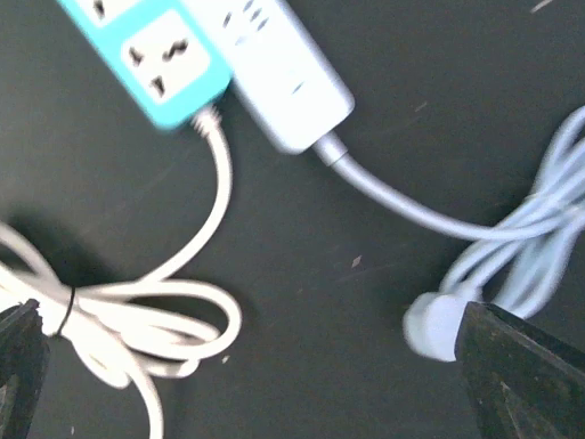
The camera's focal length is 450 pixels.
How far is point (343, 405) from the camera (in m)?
0.277
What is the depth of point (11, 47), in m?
0.245
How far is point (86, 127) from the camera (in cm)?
25.2
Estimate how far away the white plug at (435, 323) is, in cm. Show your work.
Physical size ≈ 3.8 cm
Endpoints: (423, 354), (447, 293)
Size in pixels = √((447 - 423)² + (354 - 293)²) = 66 px
Distance = focal length × physical size / size in pixels = 450 × 3.8 / 66 = 25.9 cm
